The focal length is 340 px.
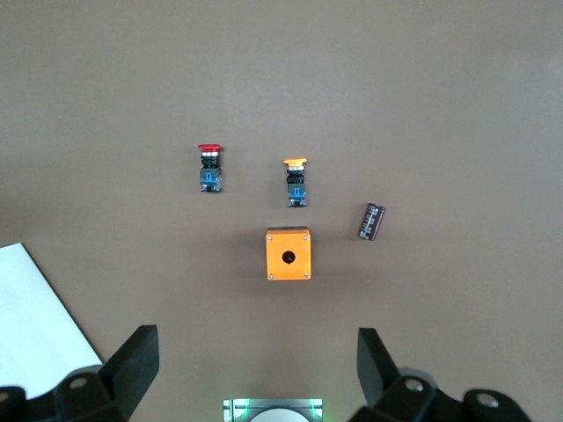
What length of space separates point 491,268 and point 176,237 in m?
0.580

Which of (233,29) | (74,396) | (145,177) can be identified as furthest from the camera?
(145,177)

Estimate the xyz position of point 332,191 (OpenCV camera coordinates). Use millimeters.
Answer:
(87, -37, 601)

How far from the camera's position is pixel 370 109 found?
576 millimetres

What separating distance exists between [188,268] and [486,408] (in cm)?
58.4

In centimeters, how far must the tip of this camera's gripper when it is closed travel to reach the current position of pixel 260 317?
49.9

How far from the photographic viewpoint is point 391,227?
2.003ft

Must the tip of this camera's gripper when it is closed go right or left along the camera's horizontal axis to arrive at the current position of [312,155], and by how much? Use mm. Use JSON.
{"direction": "right", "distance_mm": 61}

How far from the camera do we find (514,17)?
21.60 inches

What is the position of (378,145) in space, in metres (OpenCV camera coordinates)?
(0.164, -0.115, 0.586)

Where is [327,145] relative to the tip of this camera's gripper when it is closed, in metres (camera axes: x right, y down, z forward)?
(0.086, -0.175, 0.423)

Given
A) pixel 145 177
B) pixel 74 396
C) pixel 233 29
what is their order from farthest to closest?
pixel 145 177 > pixel 233 29 > pixel 74 396

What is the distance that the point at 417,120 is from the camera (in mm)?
578

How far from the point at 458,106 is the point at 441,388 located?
0.534 m

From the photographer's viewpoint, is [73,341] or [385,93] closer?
[385,93]

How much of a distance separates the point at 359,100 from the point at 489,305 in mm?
451

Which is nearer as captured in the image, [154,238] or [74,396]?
[74,396]

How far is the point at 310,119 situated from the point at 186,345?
0.484 metres

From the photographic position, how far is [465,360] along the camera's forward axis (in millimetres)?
654

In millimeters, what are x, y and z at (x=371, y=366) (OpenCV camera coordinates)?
(32, 56, 123)

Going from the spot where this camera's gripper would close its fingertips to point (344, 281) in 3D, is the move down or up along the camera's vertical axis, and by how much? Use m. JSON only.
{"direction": "down", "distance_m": 0.068}

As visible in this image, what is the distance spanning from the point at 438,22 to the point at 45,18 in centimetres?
64.5

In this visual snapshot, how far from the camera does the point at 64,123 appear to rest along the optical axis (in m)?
0.584

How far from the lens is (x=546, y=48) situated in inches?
21.91

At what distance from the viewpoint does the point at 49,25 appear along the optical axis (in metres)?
0.557

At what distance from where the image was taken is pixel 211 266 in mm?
626

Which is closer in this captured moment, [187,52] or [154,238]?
[187,52]
